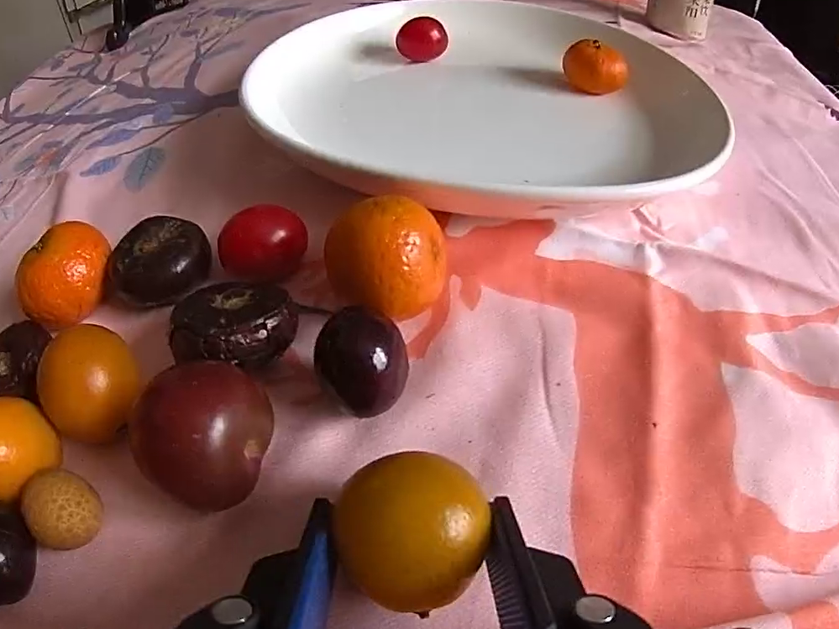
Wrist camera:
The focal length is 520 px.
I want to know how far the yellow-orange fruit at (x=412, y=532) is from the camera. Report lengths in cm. 10.2 centimeters
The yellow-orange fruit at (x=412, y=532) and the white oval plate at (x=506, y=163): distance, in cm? 17.6 centimeters
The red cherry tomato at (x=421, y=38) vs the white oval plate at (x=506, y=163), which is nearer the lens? The white oval plate
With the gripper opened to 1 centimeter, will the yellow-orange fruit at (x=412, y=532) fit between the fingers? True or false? False
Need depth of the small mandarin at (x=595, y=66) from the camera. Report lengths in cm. 24.0 centimeters
